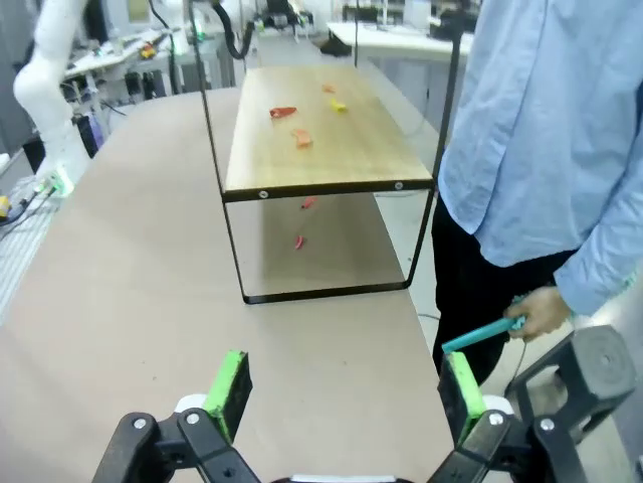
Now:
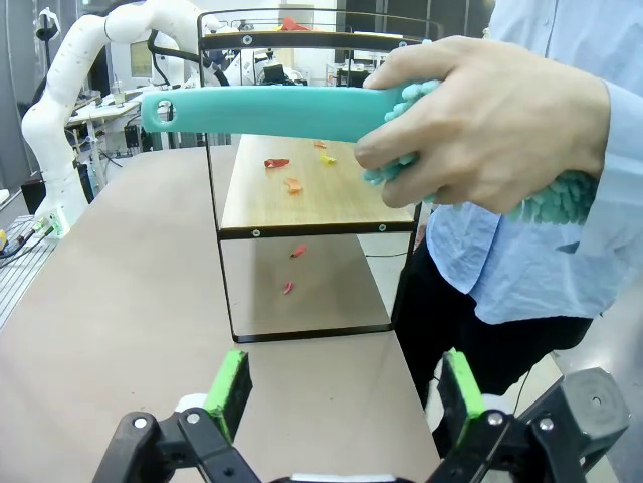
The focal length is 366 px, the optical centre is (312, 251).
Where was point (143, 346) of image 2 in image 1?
[151, 311]
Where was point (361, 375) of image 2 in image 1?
[376, 338]
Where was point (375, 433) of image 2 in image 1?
[390, 400]
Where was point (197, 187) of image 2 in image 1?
[201, 135]
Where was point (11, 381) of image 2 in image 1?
[21, 357]
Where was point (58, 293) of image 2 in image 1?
[63, 258]
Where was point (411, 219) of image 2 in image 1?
[429, 176]
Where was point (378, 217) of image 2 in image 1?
[394, 174]
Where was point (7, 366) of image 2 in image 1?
[16, 341]
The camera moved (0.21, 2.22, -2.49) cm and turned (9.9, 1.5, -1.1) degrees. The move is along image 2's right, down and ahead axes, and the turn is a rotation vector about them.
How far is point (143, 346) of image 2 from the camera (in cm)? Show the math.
Match in image 1: (151, 311)
Lens distortion: too large to triangulate
Depth by eye ~ 44.9 cm
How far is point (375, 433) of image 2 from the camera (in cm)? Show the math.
Match in image 1: (390, 400)
Lens distortion: too large to triangulate
Depth by eye ~ 32.5 cm
